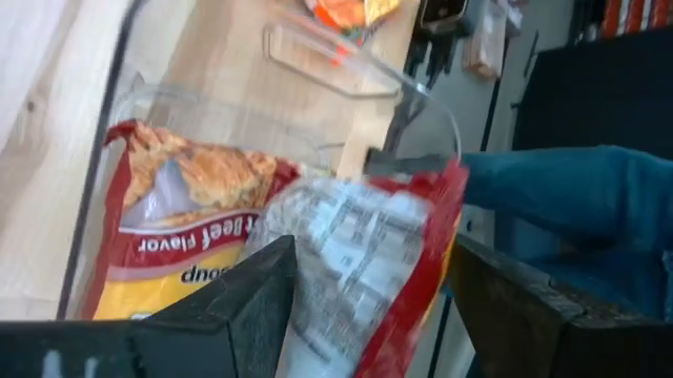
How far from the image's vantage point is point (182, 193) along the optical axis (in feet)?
0.499

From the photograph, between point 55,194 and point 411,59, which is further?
point 411,59

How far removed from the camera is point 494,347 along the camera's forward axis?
0.077 metres

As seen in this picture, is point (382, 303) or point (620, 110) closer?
point (382, 303)

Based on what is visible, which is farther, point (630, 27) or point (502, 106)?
point (630, 27)

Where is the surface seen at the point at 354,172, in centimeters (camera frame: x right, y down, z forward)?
(1.3, -1.6, 28.4)

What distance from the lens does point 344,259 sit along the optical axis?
0.318ft

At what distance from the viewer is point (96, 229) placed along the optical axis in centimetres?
16.6

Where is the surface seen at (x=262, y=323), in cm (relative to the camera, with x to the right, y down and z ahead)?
(-1.7, 2.9, 7.4)

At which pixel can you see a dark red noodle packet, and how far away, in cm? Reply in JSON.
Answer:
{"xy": [358, 236], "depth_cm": 9.8}

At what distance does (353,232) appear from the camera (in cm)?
9.9

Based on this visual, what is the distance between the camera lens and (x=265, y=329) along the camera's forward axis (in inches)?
3.03

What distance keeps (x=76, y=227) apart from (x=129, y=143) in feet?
0.181

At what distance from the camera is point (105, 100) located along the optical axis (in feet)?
0.553

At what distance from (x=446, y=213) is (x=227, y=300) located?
2.31 inches

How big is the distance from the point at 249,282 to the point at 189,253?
9.8cm

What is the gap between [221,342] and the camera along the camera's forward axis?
55 millimetres

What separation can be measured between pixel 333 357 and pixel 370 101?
0.772ft
